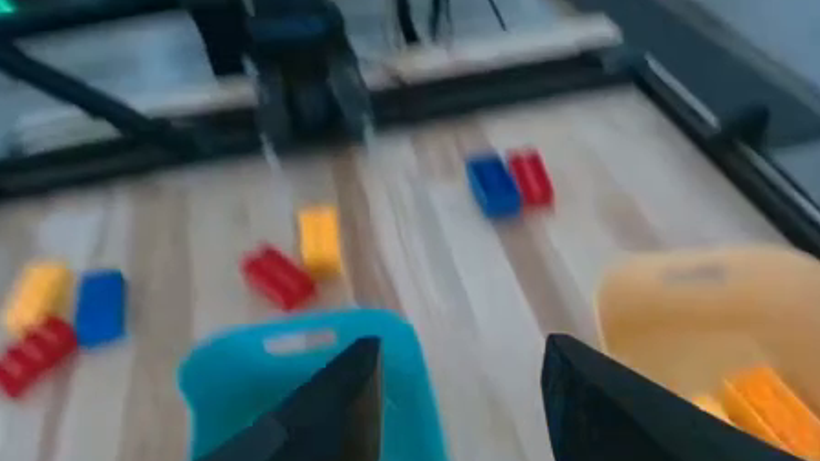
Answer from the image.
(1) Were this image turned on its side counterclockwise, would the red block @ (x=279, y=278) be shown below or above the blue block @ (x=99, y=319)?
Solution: Above
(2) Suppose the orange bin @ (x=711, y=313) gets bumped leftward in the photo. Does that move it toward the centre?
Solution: Yes
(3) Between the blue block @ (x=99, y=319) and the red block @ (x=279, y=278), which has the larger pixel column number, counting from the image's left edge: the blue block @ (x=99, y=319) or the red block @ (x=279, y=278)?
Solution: The red block
